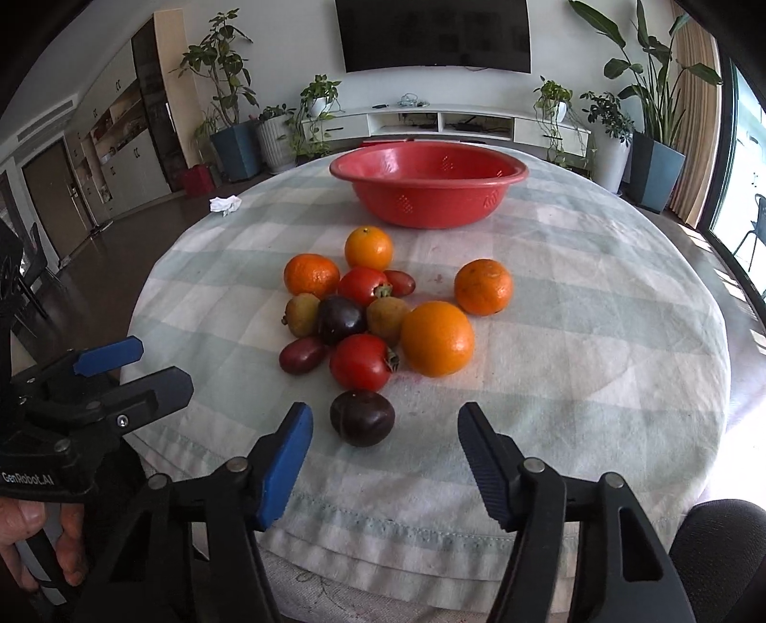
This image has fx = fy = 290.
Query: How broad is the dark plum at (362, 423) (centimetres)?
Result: Approximately 3.0 cm.
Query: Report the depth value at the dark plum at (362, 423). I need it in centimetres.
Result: 12.1 cm.
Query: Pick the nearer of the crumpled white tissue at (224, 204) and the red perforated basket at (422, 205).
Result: The red perforated basket, I think.
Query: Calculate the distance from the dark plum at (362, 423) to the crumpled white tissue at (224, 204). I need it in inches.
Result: roughly 15.3 in
